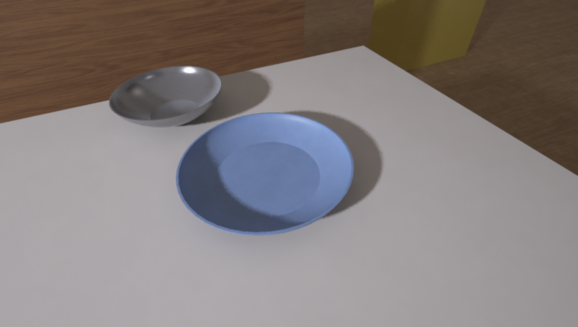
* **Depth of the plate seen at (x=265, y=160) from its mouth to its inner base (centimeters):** 2.0
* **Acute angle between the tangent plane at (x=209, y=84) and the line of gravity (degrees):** 45
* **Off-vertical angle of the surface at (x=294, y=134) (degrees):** 63
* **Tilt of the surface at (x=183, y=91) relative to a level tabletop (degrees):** 34
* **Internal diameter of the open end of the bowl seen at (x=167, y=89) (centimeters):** 13.0
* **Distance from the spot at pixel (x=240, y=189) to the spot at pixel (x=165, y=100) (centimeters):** 20.5
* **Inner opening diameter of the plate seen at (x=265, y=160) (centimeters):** 16.3
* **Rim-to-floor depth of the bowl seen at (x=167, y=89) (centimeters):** 3.3
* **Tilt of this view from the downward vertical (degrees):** 47
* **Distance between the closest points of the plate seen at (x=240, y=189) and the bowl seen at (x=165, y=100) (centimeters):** 2.7
